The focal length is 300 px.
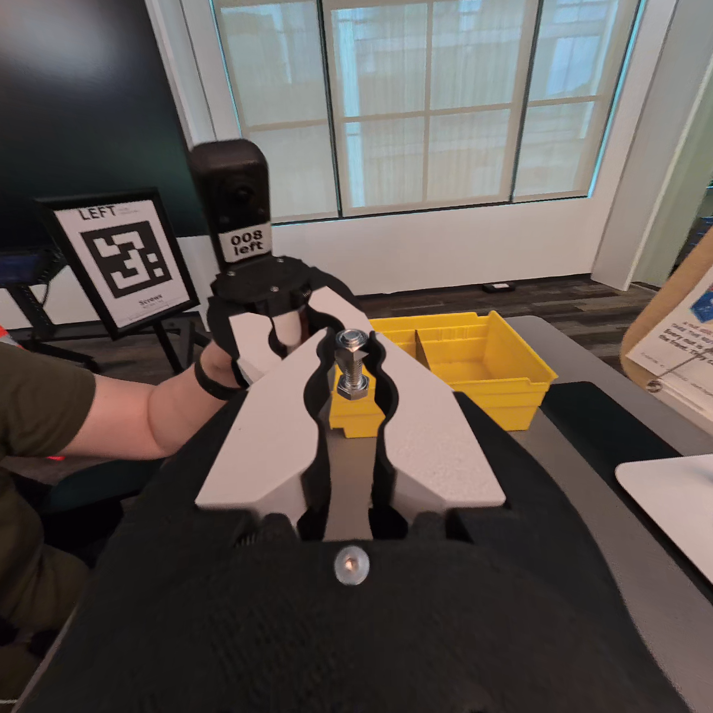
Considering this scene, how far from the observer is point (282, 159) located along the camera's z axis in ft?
8.097

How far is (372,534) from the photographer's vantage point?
1.071 ft

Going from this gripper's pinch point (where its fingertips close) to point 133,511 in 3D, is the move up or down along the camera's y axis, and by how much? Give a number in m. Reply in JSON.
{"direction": "down", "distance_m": 0.045}

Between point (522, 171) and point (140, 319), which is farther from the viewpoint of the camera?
point (522, 171)

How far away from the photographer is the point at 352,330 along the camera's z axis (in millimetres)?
147

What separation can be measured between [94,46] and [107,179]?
0.386 metres

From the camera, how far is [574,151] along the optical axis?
2557mm

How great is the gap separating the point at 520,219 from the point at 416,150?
1129 millimetres

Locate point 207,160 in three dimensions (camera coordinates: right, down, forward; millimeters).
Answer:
(-85, -112, 171)

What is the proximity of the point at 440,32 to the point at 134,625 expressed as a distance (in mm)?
3228

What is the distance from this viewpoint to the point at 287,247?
2724 mm

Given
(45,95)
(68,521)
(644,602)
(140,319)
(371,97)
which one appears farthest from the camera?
(371,97)

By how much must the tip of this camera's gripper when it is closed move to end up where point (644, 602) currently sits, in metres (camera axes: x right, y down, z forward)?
(0.251, 0.226, 0.105)

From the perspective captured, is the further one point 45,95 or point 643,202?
point 643,202

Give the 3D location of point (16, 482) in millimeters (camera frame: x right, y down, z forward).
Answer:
(-569, 210, 500)

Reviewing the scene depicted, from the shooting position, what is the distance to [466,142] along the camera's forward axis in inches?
97.83

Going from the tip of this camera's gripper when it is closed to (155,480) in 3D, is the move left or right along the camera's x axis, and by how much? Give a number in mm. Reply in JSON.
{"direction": "left", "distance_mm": 44}

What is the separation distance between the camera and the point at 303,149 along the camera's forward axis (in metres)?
2.442

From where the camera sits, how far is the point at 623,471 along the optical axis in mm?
361

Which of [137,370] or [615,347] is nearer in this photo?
[615,347]

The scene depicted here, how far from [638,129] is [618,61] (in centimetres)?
52.6

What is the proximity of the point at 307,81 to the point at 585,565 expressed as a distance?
3053 millimetres

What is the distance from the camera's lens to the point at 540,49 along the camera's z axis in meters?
2.221

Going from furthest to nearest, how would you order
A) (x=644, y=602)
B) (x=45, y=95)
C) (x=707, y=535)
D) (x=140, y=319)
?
(x=45, y=95) > (x=140, y=319) > (x=707, y=535) > (x=644, y=602)

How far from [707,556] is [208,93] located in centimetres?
315.7

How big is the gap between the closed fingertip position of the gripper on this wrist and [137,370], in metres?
2.485

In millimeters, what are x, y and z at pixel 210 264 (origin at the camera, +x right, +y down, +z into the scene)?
(-1204, -759, 2471)
